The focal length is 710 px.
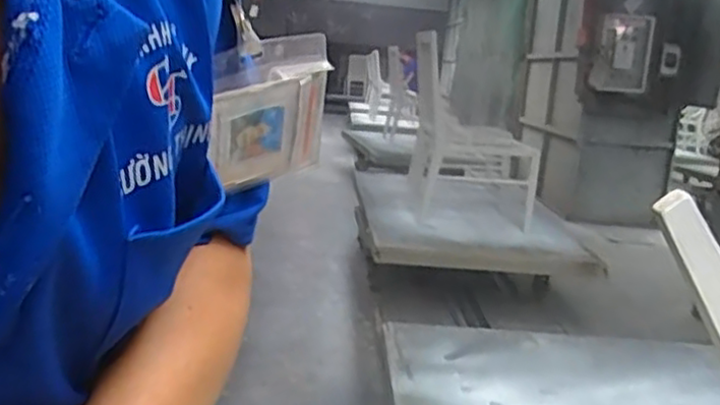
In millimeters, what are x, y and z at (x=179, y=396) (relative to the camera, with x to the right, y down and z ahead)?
(-87, 94, 343)

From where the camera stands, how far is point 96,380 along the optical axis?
0.33 m

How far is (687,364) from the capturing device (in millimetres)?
2108

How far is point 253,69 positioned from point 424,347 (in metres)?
1.67

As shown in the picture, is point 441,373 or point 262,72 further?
point 441,373

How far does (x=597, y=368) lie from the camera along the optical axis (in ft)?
6.46

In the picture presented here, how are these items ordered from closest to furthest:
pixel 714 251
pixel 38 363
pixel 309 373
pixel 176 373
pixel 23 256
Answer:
pixel 23 256 → pixel 38 363 → pixel 176 373 → pixel 714 251 → pixel 309 373

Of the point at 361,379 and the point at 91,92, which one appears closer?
the point at 91,92

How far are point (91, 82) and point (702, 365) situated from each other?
2285mm

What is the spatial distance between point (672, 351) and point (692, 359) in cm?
6.2

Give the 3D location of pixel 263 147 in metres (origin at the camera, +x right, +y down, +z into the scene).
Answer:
(-0.054, -0.031, 0.401)

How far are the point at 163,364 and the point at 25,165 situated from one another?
0.17 m

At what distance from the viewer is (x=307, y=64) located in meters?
0.40

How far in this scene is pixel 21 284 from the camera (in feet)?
0.71

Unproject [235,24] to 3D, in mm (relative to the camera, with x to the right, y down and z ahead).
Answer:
(-64, -91, 366)

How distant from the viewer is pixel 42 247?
21.8cm

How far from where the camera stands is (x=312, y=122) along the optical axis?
418 millimetres

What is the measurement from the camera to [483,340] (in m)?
2.03

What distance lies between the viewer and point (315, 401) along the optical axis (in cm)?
248.3

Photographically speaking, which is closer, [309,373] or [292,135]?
[292,135]

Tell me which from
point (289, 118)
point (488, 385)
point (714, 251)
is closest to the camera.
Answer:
point (289, 118)

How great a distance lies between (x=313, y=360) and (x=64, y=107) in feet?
8.66
